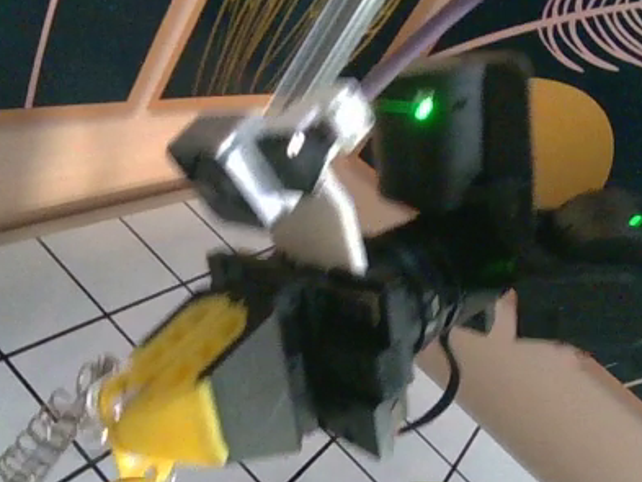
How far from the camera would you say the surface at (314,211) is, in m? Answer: 0.249 meters
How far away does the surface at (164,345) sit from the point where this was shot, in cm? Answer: 24.2 centimeters
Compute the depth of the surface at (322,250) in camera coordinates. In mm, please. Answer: 256 millimeters
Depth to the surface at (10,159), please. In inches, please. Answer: 19.9 inches
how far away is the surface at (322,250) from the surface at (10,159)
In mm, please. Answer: 360 millimeters
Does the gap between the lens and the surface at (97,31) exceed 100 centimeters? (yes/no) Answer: no
